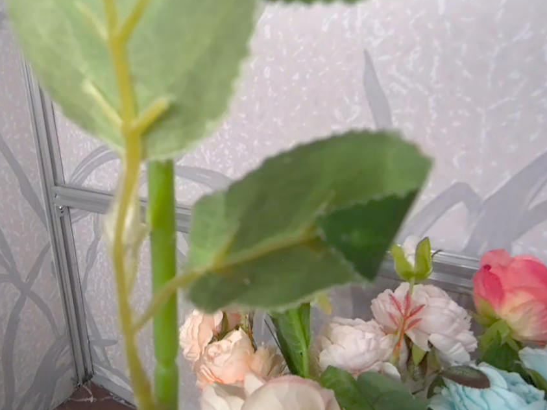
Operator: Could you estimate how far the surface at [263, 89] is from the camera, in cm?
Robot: 57.2 cm
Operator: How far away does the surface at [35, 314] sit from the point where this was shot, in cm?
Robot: 79.3 cm
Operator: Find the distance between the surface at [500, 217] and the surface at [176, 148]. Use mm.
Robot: 503 mm
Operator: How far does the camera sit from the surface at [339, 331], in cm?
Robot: 36.5 cm
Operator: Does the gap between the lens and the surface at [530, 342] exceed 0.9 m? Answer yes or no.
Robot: no
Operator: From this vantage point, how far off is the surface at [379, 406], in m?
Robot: 0.340 m
